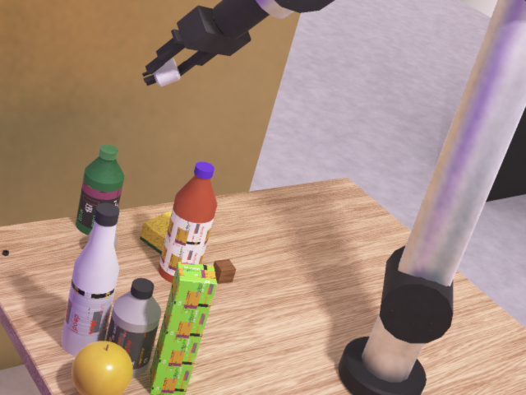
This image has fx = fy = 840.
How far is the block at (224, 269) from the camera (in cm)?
141.3
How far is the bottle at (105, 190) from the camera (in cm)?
134.4
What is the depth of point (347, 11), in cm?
526.3
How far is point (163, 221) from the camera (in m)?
1.441
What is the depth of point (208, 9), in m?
1.035
